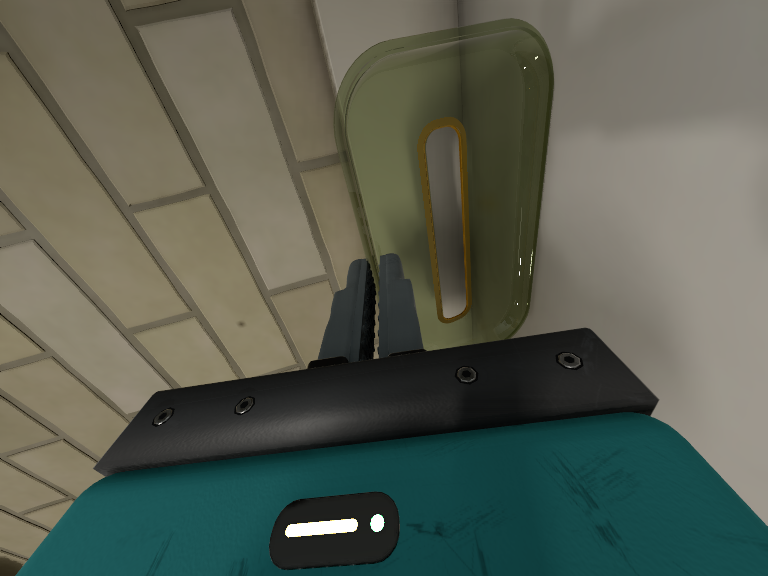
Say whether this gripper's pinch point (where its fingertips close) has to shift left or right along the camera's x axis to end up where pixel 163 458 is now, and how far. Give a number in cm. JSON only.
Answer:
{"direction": "left", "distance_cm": 4.1}

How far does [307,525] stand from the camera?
0.131 feet

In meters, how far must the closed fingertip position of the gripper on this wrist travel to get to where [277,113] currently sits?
0.16

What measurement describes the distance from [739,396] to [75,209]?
39.3cm

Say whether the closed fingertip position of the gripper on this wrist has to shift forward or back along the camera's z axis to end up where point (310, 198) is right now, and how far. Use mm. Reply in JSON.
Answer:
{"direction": "forward", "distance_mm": 91}

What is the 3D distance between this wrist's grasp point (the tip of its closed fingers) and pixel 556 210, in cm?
10.6

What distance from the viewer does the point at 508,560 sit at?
0.03 meters

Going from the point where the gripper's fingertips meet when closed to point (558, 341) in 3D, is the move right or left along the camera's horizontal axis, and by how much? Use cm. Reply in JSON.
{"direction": "right", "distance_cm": 4.2}

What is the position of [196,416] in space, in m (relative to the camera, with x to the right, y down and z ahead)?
(-0.043, 0.030, 0.063)

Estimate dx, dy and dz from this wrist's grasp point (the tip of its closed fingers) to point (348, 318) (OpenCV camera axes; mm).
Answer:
(-10, 20, -49)

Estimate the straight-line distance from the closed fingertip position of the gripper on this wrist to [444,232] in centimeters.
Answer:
13.7

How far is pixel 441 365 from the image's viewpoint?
2.41 inches

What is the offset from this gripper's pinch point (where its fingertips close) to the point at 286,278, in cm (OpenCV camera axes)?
(-9.4, -0.1, 12.2)

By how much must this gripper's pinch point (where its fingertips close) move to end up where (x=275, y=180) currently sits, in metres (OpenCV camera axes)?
(-0.088, -0.082, 0.078)

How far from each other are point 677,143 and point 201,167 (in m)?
0.28

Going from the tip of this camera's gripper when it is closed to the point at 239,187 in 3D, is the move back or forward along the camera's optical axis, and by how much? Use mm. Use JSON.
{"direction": "forward", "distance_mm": 75}

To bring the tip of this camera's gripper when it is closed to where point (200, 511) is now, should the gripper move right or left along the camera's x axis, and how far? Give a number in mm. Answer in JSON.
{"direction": "left", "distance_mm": 27}

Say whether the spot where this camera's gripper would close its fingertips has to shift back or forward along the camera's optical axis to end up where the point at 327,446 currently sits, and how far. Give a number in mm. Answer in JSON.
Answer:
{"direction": "back", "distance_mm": 99}

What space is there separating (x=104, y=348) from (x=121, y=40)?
0.855ft

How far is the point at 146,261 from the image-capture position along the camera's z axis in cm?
24.0
